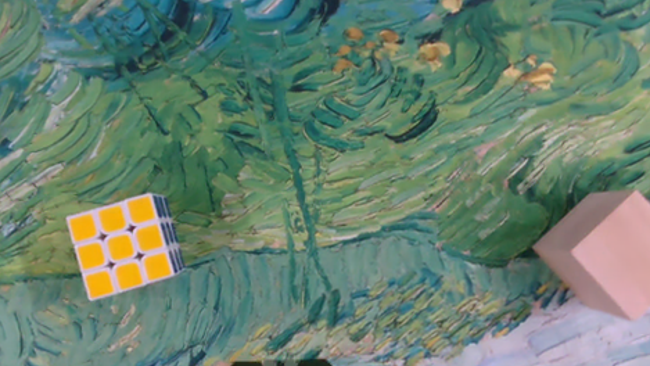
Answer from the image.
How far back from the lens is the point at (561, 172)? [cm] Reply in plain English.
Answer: Measured from the camera, the point at (561, 172) is 46.6 cm away.
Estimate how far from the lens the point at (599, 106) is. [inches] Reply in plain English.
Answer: The z-distance from the camera to the point at (599, 106) is 18.5 in.
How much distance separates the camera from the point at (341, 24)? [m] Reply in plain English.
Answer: The camera sees the point at (341, 24) at a depth of 0.458 m.
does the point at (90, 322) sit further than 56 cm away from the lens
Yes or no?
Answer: No
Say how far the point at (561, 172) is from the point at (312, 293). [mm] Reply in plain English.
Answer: The distance of the point at (561, 172) from the point at (312, 293) is about 200 mm.
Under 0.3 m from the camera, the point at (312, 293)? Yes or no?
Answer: No
